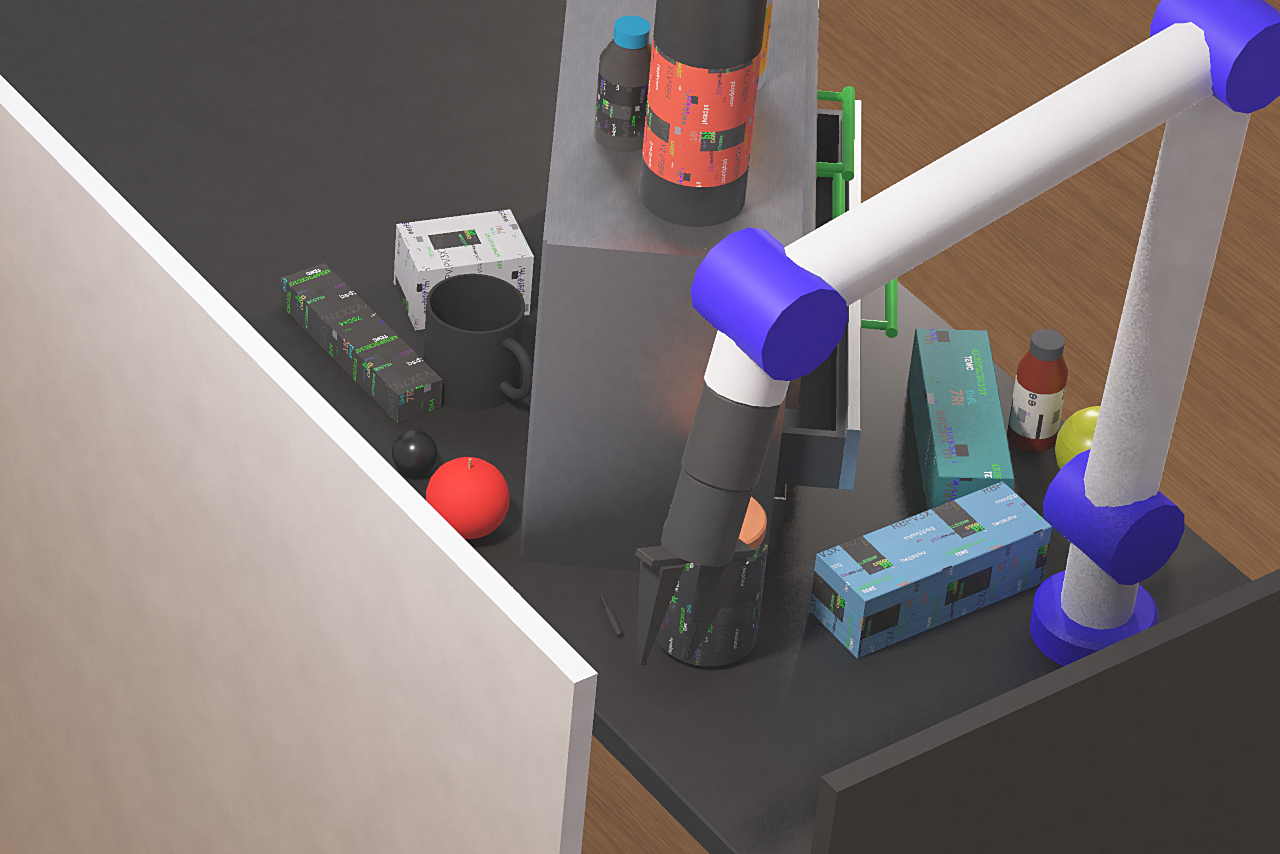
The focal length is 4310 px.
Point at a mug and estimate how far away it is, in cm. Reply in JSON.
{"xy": [477, 341], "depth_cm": 380.6}
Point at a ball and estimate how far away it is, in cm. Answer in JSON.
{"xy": [414, 452], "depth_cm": 375.1}
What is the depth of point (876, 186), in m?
5.467
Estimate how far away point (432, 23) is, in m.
4.335
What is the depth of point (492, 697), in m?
3.144
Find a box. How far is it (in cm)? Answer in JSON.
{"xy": [957, 414], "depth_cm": 379.7}
